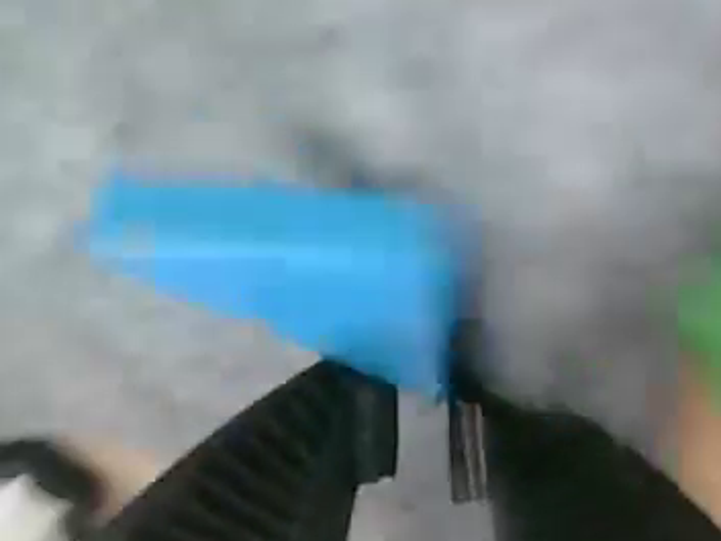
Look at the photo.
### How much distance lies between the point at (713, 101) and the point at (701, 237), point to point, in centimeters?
Around 1.7 cm, point to point.

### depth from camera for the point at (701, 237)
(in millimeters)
Roughly 95 mm from the viewpoint.

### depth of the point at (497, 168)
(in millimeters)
About 97 mm.

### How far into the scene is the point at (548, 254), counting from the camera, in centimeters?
10.2 cm from the camera.

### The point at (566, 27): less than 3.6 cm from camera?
No.

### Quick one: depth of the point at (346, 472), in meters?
Looks like 0.112 m.

